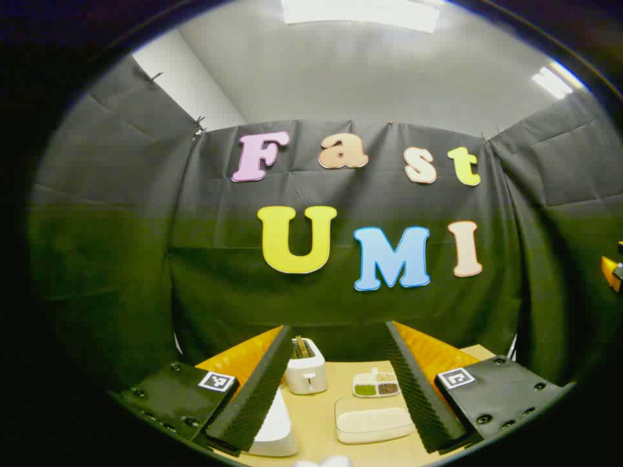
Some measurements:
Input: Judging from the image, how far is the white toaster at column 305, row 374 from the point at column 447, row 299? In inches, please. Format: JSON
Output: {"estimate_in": 29.4}
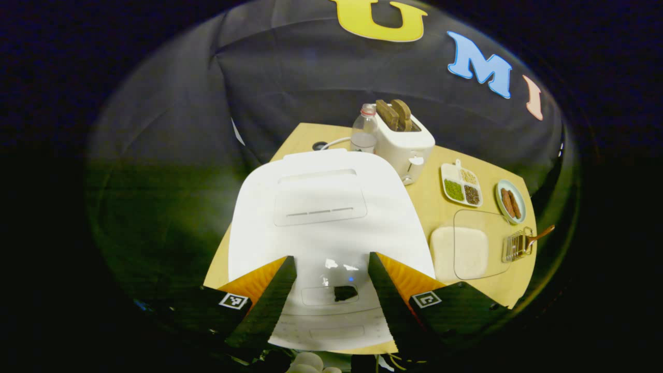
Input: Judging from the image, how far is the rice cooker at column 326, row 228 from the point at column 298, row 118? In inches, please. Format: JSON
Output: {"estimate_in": 25.8}
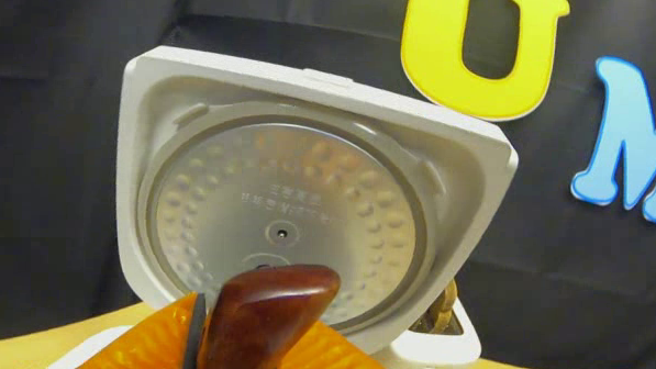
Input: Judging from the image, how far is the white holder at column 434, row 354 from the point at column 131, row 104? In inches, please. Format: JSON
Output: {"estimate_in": 13.1}
